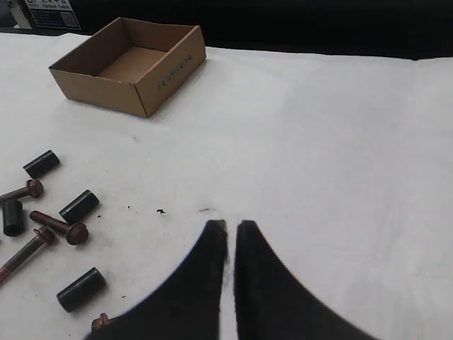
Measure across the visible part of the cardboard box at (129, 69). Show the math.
Physical size ≈ 18.1 cm
Endpoints: (85, 101), (189, 26)
Size in the image = √((189 - 85)² + (101 - 26)²) = 128 px
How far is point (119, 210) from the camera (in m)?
0.351
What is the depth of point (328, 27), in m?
0.527
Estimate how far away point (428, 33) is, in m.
0.483
